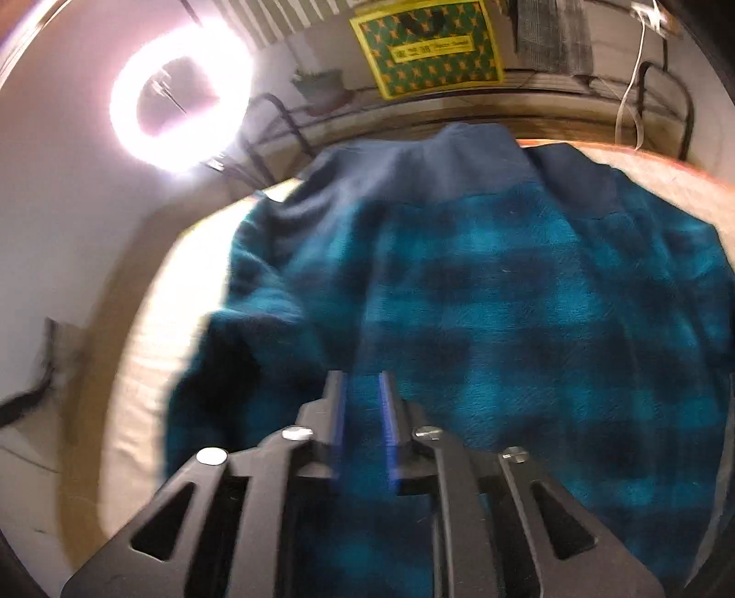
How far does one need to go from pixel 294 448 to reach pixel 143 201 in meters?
2.343

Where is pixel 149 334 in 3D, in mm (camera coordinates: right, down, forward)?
(-376, 52, 387)

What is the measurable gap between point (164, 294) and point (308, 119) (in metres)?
0.766

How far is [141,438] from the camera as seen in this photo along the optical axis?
0.961ft

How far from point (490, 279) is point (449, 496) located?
13.0cm

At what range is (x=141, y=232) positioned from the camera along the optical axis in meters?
1.680

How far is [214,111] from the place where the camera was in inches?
12.84

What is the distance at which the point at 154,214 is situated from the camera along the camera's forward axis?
5.445 ft

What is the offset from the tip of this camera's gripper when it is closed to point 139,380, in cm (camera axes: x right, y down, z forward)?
(-37.5, 8.9, 21.7)

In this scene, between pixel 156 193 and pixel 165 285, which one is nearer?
pixel 165 285

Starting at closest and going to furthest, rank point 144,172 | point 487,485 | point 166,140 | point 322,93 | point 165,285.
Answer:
point 487,485
point 166,140
point 165,285
point 322,93
point 144,172

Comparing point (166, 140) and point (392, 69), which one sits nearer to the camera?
point (166, 140)

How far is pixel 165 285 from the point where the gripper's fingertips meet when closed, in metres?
0.483

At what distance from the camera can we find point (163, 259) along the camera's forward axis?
4.191ft

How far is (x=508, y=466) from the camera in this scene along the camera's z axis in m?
0.060

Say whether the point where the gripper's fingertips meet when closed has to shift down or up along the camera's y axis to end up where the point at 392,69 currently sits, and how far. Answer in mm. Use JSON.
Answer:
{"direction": "up", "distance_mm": 568}

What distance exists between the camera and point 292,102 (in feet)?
2.512

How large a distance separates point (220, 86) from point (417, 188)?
0.378 m

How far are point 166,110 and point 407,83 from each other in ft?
1.667

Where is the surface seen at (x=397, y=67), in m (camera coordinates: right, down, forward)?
(0.075, -0.532, 0.463)

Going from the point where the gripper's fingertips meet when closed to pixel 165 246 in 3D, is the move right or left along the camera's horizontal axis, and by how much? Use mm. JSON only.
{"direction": "left", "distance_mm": 1173}

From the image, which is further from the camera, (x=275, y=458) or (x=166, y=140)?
(x=166, y=140)

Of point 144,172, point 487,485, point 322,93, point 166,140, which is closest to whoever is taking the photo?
point 487,485

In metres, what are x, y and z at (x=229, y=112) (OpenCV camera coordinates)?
(-0.218, -0.311, 0.341)

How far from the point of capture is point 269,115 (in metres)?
0.782

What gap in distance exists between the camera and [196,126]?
0.328 m

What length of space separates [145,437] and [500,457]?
0.459 meters
